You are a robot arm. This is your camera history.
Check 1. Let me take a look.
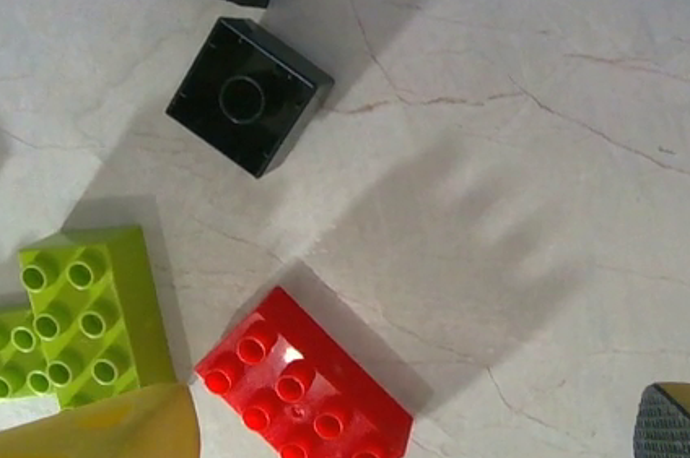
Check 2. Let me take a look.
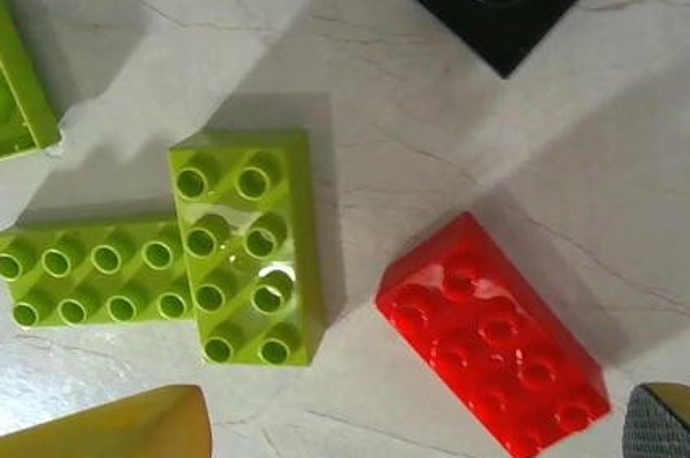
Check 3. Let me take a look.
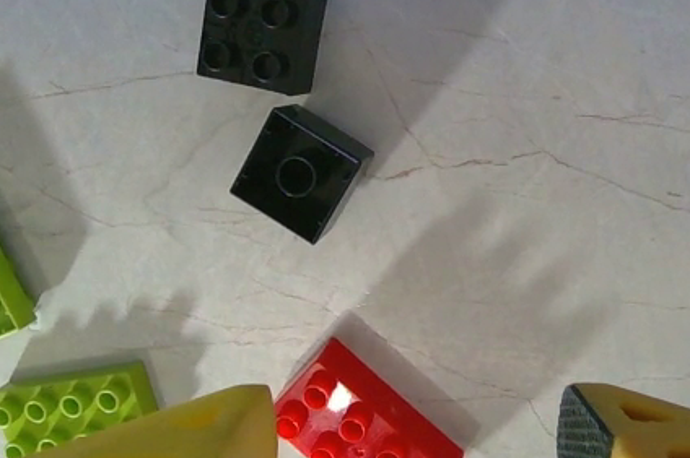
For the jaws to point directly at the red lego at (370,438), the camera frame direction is down.
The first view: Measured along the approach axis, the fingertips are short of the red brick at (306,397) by 0.076 m.
